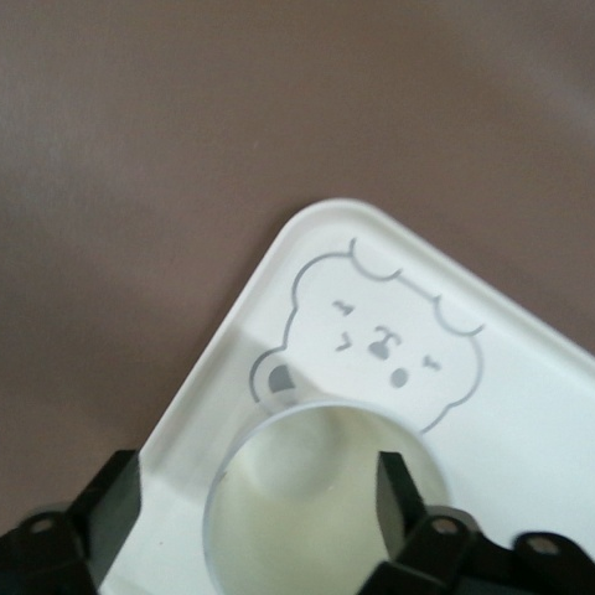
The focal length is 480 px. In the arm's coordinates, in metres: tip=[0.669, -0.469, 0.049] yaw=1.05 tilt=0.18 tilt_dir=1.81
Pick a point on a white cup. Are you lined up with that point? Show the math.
White cup: pixel (290, 517)
Where the gripper would land: (250, 448)
Error right in the picture: about 0.017 m
Error up in the picture: about -0.029 m
Picture right, in the arm's axes = (cos(yaw), sin(yaw)) = (cos(1.05), sin(1.05)) = (0.498, 0.867)
Picture up, in the arm's axes = (-sin(yaw), cos(yaw)) = (-0.867, 0.498)
Move = error right * picture right + error up * picture up = 0.017 * (0.498, 0.867) + (-0.029) * (-0.867, 0.498) = (0.034, 0.000) m
Goal = tip + move = (0.669, -0.469) + (0.034, 0.000) = (0.703, -0.469) m
Distance to move = sqrt(0.034^2 + 0.000^2) = 0.034 m
Lined up (within 0.02 m)? 0.034 >= 0.02, so no
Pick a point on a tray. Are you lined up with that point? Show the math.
Tray: pixel (544, 440)
Where the gripper would land: (250, 448)
Error right in the picture: about 0.145 m
Error up in the picture: about -0.005 m
Picture right, in the arm's axes = (cos(yaw), sin(yaw)) = (cos(1.05), sin(1.05)) = (0.498, 0.867)
Picture up, in the arm's axes = (-sin(yaw), cos(yaw)) = (-0.867, 0.498)
Move = error right * picture right + error up * picture up = 0.145 * (0.498, 0.867) + (-0.005) * (-0.867, 0.498) = (0.077, 0.123) m
Goal = tip + move = (0.669, -0.469) + (0.077, 0.123) = (0.746, -0.346) m
Distance to move = sqrt(0.077^2 + 0.123^2) = 0.145 m
Lined up (within 0.02 m)? 0.145 >= 0.02, so no
